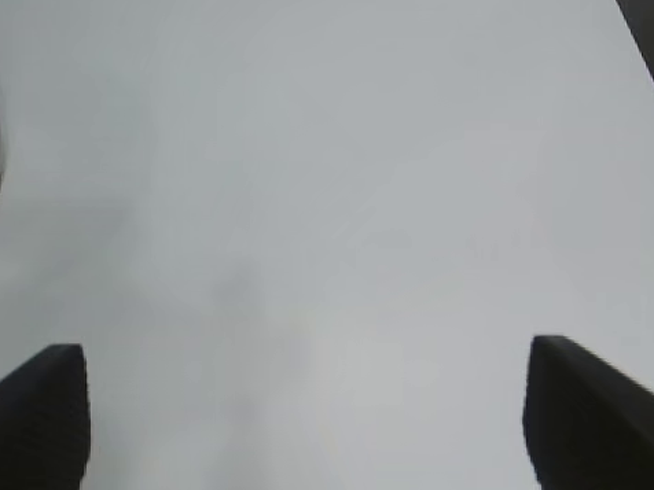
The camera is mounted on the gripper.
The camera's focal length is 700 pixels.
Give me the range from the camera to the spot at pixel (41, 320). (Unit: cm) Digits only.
38.2
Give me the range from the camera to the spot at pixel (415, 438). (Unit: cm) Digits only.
34.0
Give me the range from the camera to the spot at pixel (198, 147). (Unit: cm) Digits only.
46.0
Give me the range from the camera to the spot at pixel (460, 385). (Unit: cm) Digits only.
35.6
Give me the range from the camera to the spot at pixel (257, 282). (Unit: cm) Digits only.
39.5
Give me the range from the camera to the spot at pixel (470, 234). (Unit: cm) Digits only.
41.2
